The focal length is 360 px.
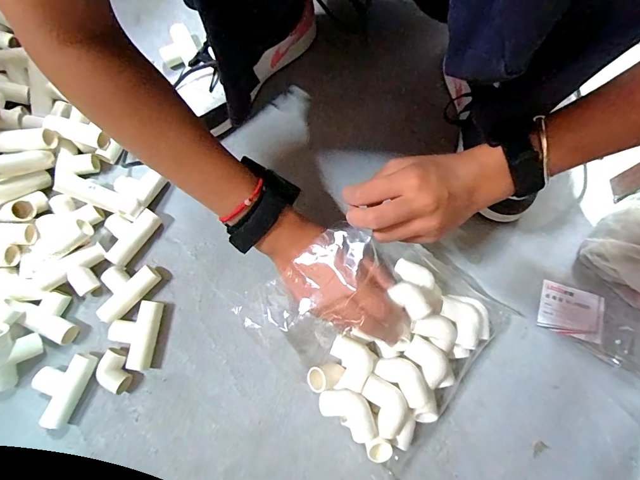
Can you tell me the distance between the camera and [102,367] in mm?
373

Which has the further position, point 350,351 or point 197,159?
point 350,351

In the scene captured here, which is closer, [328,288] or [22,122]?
[328,288]

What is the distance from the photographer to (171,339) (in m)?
0.403

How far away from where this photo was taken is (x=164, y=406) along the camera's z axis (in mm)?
383

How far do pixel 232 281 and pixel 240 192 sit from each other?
0.461 feet

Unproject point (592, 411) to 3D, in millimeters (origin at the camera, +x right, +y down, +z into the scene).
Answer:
(287, 181, 389)

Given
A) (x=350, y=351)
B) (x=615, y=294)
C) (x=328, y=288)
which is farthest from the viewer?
(x=615, y=294)

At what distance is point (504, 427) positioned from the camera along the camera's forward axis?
15.19 inches

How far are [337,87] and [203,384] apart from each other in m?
0.425

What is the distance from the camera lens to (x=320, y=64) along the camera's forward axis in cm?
52.3

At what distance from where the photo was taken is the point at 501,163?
0.981 feet

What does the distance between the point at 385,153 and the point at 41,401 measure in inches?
19.49

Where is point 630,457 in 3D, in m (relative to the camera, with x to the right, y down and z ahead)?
(0.319, 0.224, 0.381)

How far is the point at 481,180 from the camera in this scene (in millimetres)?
306

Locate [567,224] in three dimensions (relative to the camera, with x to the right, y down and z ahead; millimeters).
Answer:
(303, -19, 451)

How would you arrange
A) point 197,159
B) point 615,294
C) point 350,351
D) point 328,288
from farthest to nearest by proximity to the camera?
point 615,294 → point 350,351 → point 328,288 → point 197,159

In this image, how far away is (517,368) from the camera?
0.398 m

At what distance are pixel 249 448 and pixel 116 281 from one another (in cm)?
23.3

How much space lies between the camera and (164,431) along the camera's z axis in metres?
0.376

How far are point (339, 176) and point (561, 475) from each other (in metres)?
0.404

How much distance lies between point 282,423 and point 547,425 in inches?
10.97

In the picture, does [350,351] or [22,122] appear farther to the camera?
[22,122]
